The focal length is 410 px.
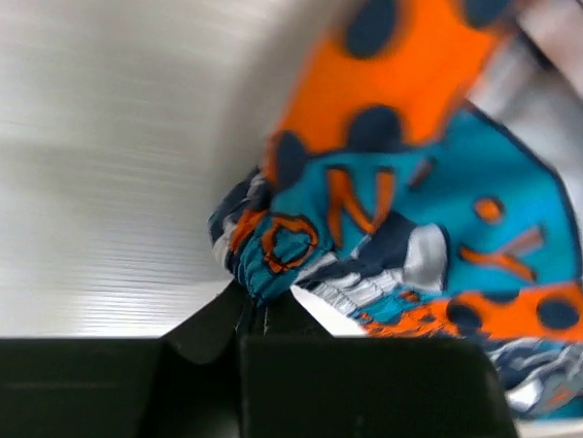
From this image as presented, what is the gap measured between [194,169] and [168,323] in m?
0.080

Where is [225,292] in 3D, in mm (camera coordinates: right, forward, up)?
(-18, 109, -20)

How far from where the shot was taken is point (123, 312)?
0.488 ft

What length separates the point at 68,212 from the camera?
11.2 centimetres

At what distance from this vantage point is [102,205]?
113 mm

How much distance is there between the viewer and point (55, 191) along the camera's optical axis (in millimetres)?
106

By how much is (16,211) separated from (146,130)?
0.147ft

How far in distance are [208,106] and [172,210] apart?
0.118 ft

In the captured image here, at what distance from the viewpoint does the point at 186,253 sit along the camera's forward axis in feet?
0.438

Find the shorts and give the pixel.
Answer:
[409, 203]

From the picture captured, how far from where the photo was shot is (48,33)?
0.079 metres

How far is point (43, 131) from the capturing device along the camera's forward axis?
9.4 centimetres

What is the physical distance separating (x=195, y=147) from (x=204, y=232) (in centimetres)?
3.4

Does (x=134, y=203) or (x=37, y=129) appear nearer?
(x=37, y=129)

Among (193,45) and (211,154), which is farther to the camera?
(211,154)

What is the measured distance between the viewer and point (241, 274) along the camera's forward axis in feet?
0.372

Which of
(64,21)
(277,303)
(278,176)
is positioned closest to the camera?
(64,21)

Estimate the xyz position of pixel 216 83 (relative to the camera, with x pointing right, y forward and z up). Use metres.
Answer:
(-0.018, 0.097, 0.032)
